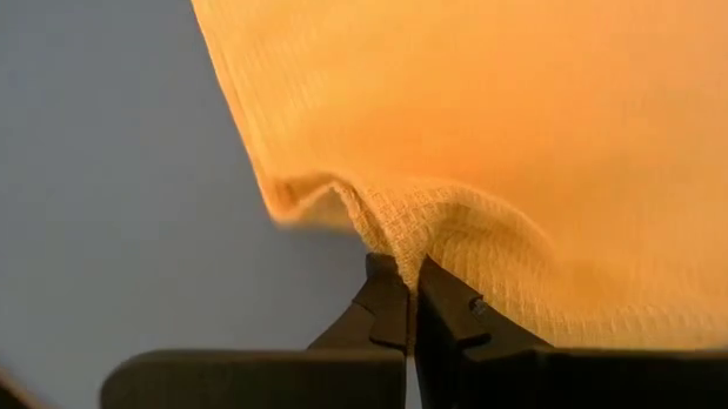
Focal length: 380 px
Not the pixel distance, the real one: how far is the cloth at [460, 243] from pixel [392, 49]? Reply in plain English.
Best guess: 8.2 centimetres.
how far behind the cloth at [460, 243], depth-wise, is pixel [161, 44]? Reply in plain English.
By about 4.8 centimetres.
How far away from the viewer does pixel [392, 49] sit? Reply in plain English.
Maybe 15.2 centimetres.
Pixel [161, 44] is how far from pixel [650, 335]? Reply in plain English.
About 22.6 centimetres, straight-line.
